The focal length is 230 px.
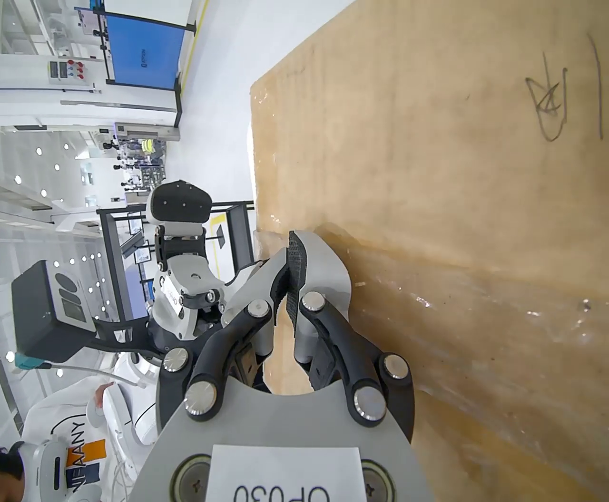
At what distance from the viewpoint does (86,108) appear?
3.131 meters

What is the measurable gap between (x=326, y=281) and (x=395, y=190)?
42 millimetres

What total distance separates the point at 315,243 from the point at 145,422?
0.274 metres

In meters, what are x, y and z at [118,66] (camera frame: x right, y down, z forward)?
(-2.416, -2.450, 3.036)

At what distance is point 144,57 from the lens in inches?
117.89

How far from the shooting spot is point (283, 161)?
128 mm

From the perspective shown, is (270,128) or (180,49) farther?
(180,49)

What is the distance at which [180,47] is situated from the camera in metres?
2.962

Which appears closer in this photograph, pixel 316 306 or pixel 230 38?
pixel 316 306

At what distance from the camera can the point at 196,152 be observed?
3.363 m

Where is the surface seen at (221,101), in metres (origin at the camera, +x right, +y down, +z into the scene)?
(-0.733, -1.456, 2.357)

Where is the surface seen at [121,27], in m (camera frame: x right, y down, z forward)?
(-2.013, -2.552, 2.499)

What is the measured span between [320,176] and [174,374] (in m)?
0.094

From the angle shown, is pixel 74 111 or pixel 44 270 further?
pixel 74 111

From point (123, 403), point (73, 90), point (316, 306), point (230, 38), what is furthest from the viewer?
point (73, 90)

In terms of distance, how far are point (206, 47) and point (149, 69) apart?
141.3cm

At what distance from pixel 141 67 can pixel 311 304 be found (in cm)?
451.7

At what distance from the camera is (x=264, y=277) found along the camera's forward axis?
99 mm

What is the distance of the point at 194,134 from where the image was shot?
3265 millimetres

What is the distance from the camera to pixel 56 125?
10.747ft

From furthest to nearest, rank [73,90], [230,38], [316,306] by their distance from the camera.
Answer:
[73,90], [230,38], [316,306]

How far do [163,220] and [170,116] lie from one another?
4592mm

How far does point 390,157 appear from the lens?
8.0cm
